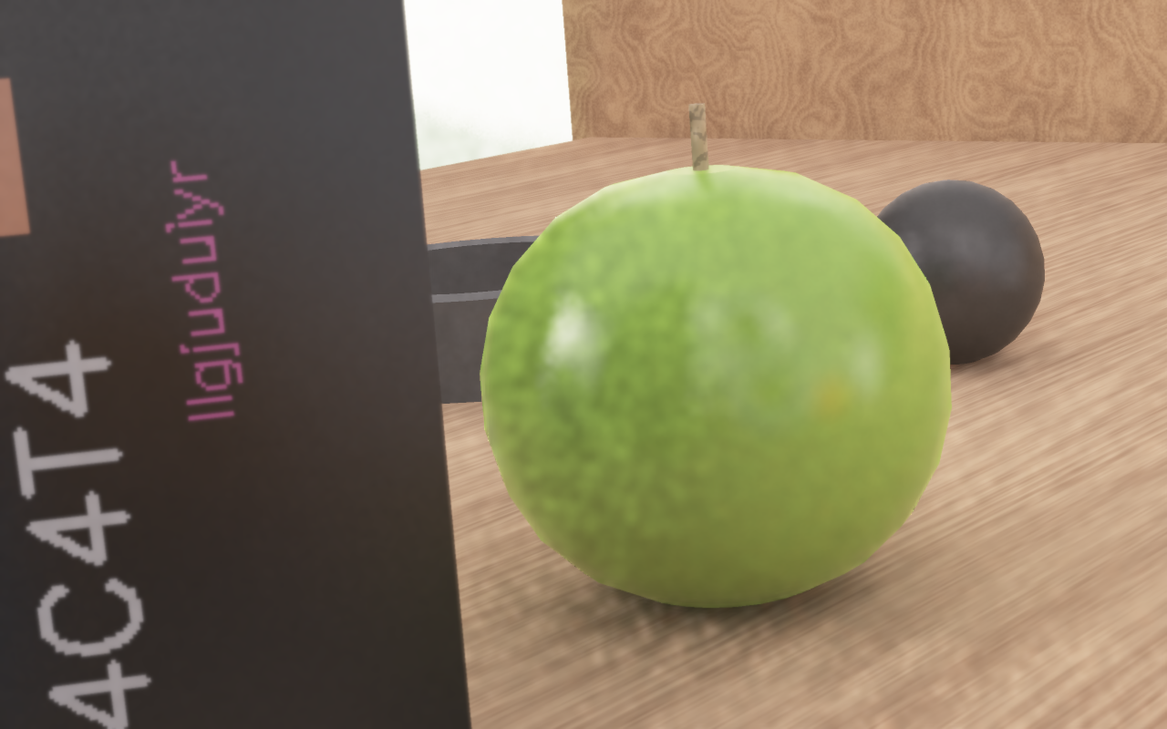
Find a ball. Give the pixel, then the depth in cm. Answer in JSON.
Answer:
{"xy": [972, 261], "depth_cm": 46.2}

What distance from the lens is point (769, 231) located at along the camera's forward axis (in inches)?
11.89

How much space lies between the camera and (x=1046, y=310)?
0.54m

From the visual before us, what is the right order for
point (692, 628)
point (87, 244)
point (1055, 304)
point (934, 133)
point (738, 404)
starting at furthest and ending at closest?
point (934, 133), point (1055, 304), point (692, 628), point (738, 404), point (87, 244)

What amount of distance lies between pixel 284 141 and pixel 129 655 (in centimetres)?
4.3

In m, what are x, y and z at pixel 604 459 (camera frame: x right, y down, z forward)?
(0.003, 0.014, 0.299)

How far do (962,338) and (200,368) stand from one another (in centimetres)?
32.5

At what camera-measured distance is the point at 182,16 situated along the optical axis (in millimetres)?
159

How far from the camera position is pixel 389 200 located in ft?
0.54

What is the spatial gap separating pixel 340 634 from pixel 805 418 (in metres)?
0.14

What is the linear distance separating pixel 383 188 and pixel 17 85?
2.9 centimetres

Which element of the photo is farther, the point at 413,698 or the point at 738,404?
the point at 738,404

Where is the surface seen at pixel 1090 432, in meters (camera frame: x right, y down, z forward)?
(0.101, 0.014, 0.416)

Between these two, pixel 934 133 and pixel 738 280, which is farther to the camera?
pixel 934 133

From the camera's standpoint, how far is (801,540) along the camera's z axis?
0.995 feet

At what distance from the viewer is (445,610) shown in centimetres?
17.2

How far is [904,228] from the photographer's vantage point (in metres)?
0.47

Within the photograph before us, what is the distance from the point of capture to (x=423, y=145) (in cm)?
318.0
